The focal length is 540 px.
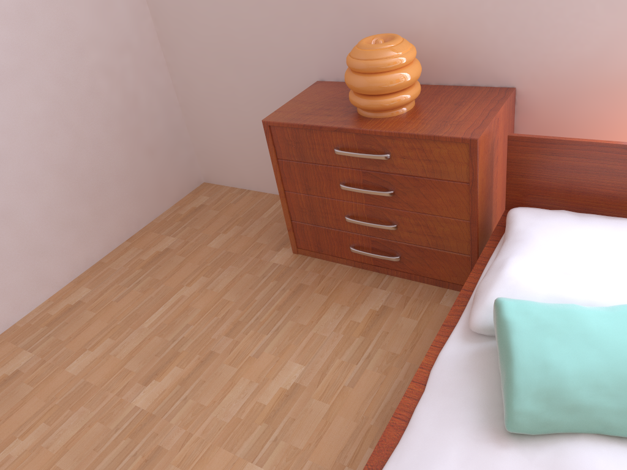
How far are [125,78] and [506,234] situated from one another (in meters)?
1.86

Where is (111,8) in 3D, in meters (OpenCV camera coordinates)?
(-0.90, -1.01, 2.41)

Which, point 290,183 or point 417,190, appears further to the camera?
point 290,183

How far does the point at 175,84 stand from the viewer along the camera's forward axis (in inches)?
109

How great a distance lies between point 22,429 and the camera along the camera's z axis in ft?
5.89

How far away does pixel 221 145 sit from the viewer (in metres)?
2.84

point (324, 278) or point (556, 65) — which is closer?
point (556, 65)

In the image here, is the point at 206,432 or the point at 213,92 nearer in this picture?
the point at 206,432

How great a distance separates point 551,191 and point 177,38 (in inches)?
71.9

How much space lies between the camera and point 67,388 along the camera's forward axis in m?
1.92

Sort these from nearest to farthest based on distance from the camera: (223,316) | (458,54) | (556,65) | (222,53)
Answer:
(556,65) < (458,54) < (223,316) < (222,53)

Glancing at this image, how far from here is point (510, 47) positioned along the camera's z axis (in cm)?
182

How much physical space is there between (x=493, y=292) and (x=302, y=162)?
923 millimetres

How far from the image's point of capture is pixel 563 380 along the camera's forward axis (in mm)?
1106

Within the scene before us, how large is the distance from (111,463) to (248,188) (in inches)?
63.7

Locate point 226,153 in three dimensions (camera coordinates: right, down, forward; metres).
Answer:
(-0.46, -0.43, 2.86)

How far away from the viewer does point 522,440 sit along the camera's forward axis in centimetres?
112

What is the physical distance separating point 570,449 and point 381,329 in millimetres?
871

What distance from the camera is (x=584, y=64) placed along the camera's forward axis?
68.0 inches

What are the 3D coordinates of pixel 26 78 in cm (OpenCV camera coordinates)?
(-114, -62, 215)

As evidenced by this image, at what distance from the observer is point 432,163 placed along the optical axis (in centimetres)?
175

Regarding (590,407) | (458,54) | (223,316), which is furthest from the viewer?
(223,316)

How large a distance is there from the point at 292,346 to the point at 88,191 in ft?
4.12
